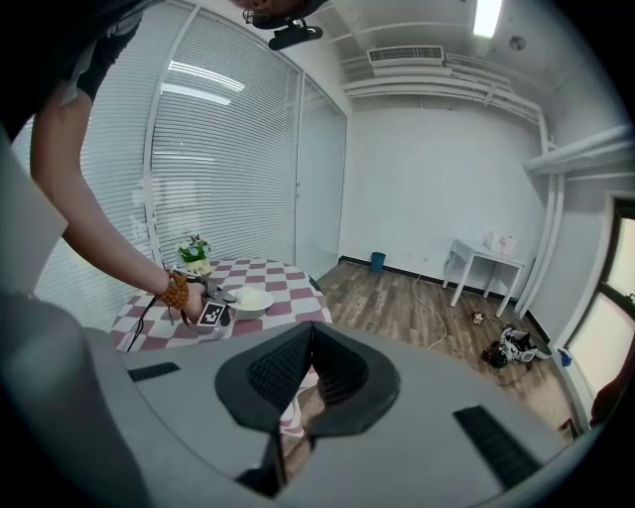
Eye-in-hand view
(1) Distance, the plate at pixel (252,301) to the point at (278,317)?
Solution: 3.6 inches
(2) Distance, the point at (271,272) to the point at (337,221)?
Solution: 67.2 inches
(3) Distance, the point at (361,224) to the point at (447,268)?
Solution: 59.2 inches
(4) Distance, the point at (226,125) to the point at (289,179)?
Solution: 25.3 inches
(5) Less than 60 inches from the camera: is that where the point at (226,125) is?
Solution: yes
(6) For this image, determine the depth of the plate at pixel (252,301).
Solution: 16.3 inches
